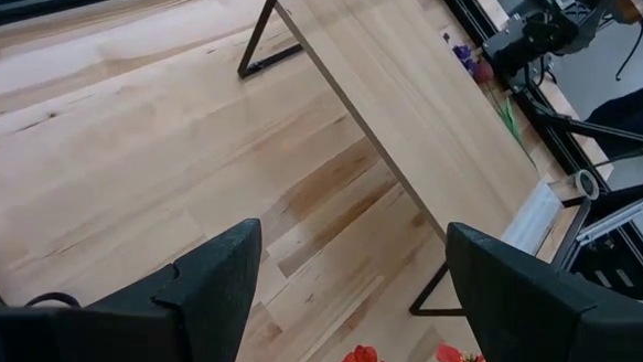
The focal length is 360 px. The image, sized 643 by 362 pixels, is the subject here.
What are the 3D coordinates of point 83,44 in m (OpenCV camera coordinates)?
(-0.273, -0.156, 0.407)

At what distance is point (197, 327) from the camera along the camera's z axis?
0.063 meters

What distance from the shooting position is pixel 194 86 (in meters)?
0.450

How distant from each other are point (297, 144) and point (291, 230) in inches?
4.67

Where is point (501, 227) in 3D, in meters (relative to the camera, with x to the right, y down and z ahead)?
(0.203, 0.053, 0.400)

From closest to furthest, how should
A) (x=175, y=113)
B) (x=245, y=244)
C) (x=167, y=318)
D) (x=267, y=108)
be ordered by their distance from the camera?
(x=167, y=318) < (x=245, y=244) < (x=175, y=113) < (x=267, y=108)

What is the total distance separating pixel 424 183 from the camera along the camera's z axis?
36.8cm

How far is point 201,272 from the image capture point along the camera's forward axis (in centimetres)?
7.0

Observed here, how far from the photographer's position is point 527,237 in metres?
0.414

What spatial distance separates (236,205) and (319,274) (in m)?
0.132

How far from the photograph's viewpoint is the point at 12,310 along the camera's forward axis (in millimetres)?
34

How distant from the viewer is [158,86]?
430mm

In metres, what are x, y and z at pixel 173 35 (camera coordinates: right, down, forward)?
(-0.190, -0.187, 0.458)

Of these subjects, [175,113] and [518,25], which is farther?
[518,25]

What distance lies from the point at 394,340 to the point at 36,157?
1.495ft

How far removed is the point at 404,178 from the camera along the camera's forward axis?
361mm

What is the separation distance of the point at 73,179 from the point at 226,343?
370 mm

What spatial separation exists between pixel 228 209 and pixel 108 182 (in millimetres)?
128

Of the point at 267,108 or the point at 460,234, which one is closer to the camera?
the point at 460,234

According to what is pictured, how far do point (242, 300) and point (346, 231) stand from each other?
39.8 cm

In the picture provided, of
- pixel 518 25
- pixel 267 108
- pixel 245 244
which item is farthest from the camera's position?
pixel 518 25

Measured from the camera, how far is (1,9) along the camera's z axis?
14.69 inches

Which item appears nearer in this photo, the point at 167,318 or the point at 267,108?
the point at 167,318
